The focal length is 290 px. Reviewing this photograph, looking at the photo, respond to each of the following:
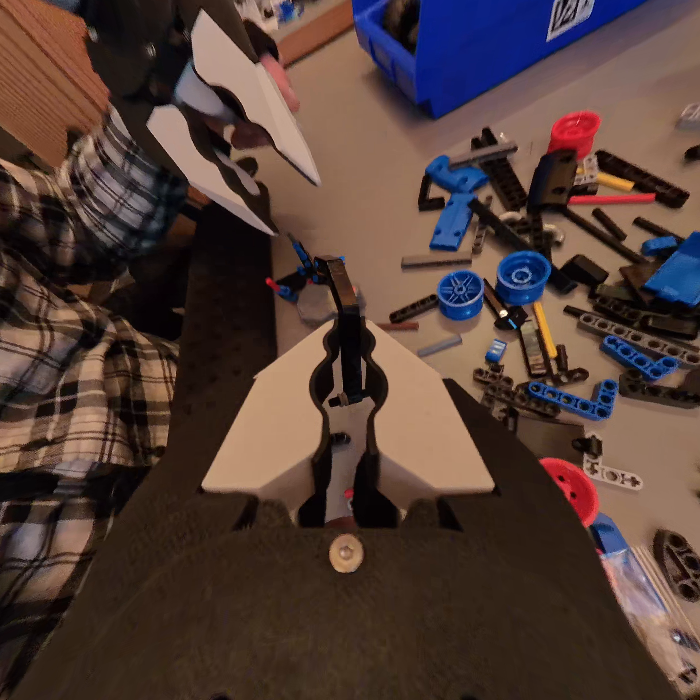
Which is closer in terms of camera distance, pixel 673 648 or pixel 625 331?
pixel 673 648

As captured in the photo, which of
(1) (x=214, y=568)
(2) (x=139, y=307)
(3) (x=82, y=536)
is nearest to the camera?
(1) (x=214, y=568)

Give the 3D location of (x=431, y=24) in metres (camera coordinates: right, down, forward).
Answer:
(0.067, -0.268, 0.242)

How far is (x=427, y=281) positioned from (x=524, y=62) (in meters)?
0.261

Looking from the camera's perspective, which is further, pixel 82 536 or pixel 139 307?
pixel 139 307

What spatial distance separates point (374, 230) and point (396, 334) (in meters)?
0.116

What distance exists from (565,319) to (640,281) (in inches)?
1.66

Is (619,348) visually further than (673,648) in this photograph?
Yes

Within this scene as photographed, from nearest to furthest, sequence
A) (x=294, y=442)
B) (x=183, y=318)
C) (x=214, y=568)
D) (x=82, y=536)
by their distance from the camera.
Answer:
(x=214, y=568) → (x=294, y=442) → (x=82, y=536) → (x=183, y=318)

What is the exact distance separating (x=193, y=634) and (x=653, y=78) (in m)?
0.424

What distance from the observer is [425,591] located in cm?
4.5

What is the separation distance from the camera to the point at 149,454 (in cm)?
24.6

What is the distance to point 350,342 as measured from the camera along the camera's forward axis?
0.137 m

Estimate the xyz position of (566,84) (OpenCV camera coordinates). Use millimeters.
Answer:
(200, -245, 271)

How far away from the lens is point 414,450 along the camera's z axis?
7.2cm

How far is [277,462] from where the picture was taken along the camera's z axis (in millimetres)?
68

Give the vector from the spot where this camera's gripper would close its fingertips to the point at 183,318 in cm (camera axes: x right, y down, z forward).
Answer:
(-16.6, -1.6, 14.0)

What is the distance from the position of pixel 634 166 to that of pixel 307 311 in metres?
0.255

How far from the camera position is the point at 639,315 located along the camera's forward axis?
0.548ft

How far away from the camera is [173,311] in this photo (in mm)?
527

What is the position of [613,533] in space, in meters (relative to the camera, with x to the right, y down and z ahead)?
(0.123, 0.086, 0.137)

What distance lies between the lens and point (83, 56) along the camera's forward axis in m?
0.425

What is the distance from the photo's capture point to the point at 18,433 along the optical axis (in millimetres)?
192

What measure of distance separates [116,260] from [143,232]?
0.065 meters

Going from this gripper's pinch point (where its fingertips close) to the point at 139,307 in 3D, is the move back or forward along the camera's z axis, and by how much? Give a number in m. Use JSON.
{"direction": "forward", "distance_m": 0.350}

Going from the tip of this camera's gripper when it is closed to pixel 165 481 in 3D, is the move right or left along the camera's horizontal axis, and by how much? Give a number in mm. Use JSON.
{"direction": "left", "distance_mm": 41}

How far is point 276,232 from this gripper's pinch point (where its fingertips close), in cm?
9.3
